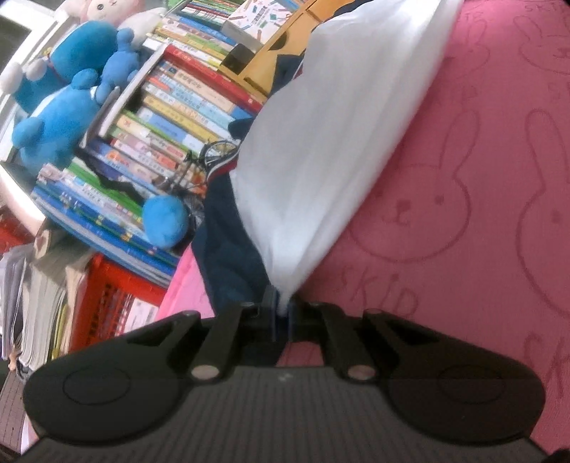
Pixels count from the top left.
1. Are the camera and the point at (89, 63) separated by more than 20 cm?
Yes.
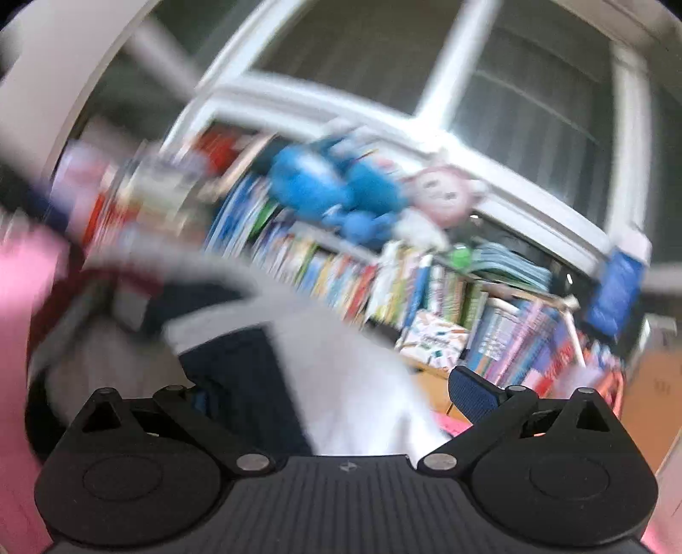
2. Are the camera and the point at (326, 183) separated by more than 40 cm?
Yes.
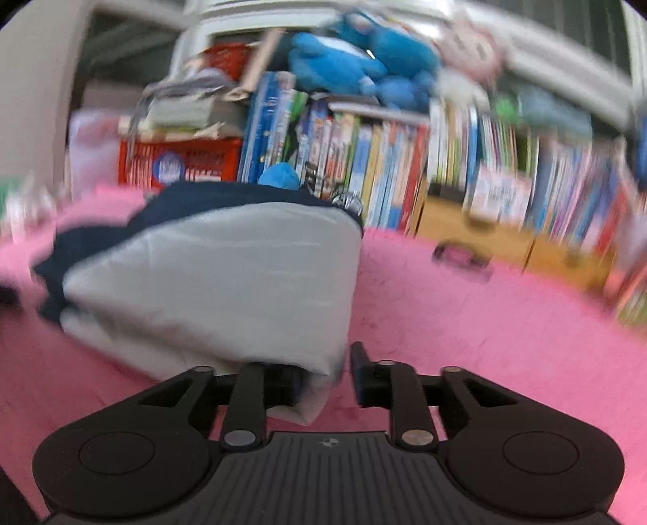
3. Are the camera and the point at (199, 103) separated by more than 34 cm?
Yes.
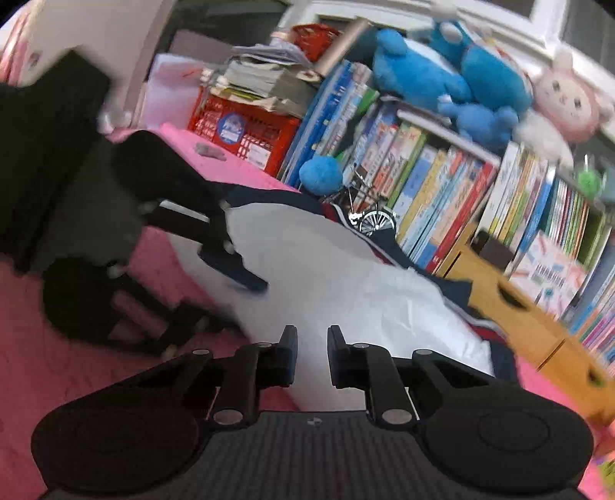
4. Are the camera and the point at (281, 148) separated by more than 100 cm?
No.
